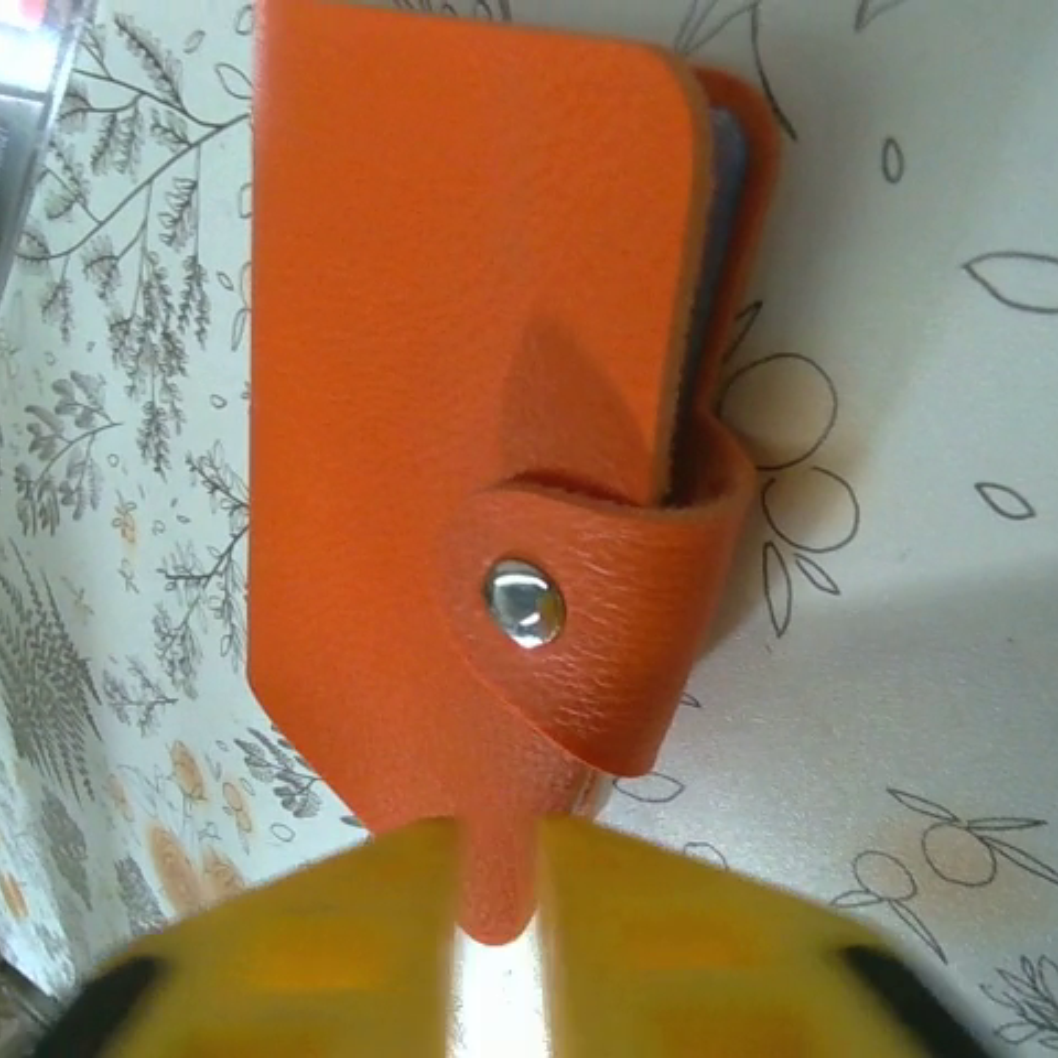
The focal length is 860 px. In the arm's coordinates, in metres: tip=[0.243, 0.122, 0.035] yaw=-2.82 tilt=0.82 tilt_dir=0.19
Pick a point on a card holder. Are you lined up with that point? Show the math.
Card holder: pixel (461, 397)
Where the gripper would land, going straight down: (549, 821)
Error right in the picture: about -0.011 m
Error up in the picture: about 0.048 m
Picture right, in the arm's axes = (cos(yaw), sin(yaw)) = (cos(-2.82), sin(-2.82)) = (-0.949, -0.316)
Picture up, in the arm's axes = (-sin(yaw), cos(yaw)) = (0.316, -0.949)
Move = error right * picture right + error up * picture up = -0.011 * (-0.949, -0.316) + 0.048 * (0.316, -0.949) = (0.026, -0.042) m
Target = tip + move = (0.243, 0.122) + (0.026, -0.042) = (0.269, 0.080) m
Distance to move = sqrt(0.026^2 + (-0.042)^2) = 0.049 m
Lined up (within 0.02 m)? 0.049 >= 0.02, so no
